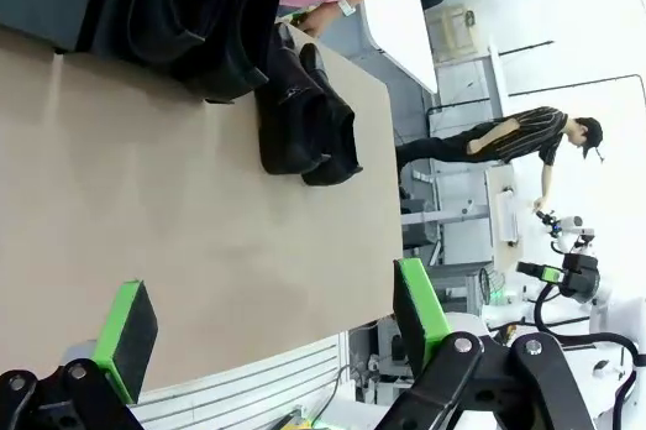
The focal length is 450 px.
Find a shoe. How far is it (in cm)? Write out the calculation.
Pixel: (293, 104)
Edges: (257, 101), (325, 96)
Span in pixels = √((325 − 257)² + (101 − 96)²) = 68 px
Actual span ≈ 10.9 cm
Depth = focal length × actual span / span in pixels = 450 × 10.9 / 68 = 72.1 cm
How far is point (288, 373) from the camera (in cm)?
88.4
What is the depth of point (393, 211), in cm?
109.2
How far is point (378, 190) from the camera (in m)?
1.035
